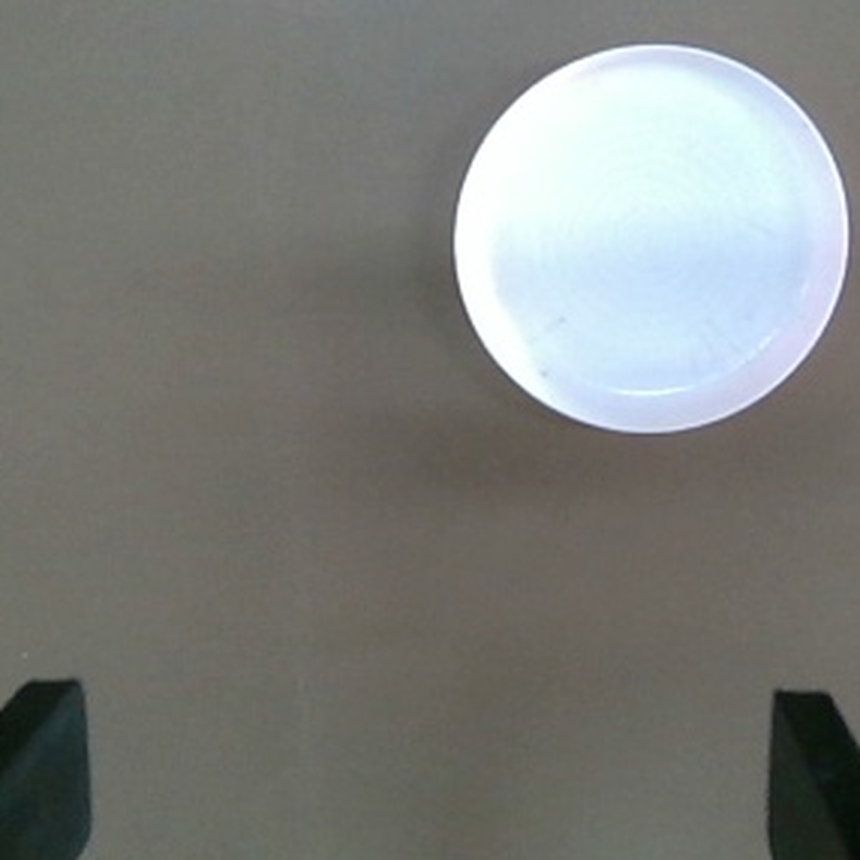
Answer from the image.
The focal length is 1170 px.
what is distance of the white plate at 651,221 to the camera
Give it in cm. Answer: approximately 56.1 cm
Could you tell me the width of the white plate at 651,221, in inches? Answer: approximately 7.2 in
